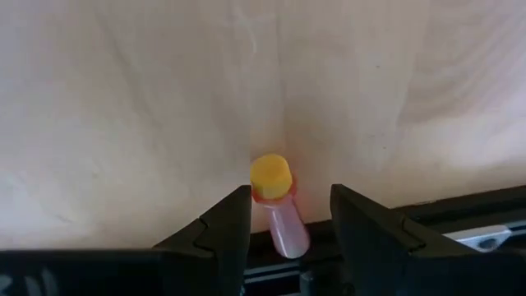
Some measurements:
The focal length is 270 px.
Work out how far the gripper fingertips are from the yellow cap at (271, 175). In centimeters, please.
1.1 cm

